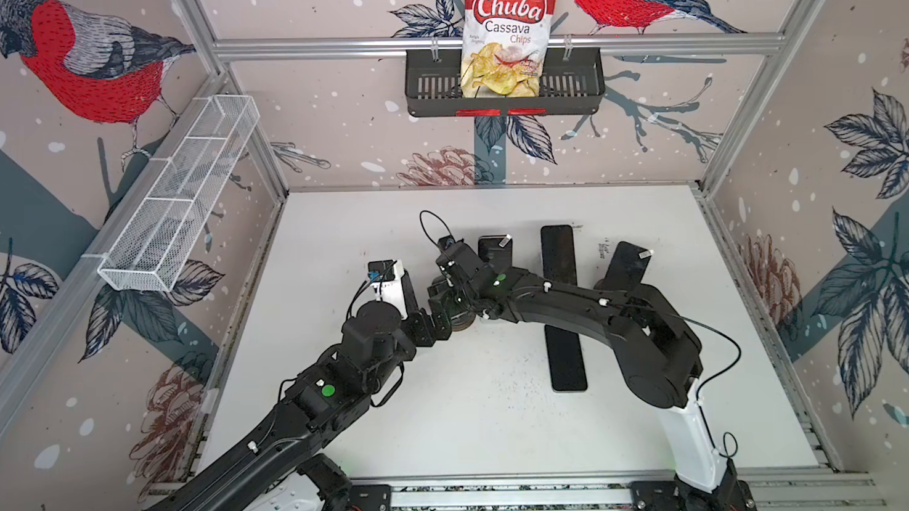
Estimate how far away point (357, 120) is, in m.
1.117
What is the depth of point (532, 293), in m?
0.644
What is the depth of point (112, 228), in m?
0.675
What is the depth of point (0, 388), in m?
0.518
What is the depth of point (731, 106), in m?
1.087
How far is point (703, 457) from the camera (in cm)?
60.2
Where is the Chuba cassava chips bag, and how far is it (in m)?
(505, 10), 0.842 m
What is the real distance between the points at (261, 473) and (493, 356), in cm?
52.4
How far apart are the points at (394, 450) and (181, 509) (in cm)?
43.0
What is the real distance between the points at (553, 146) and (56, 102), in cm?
98.4
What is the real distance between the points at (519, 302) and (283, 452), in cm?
35.0
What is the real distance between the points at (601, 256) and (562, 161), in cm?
29.6
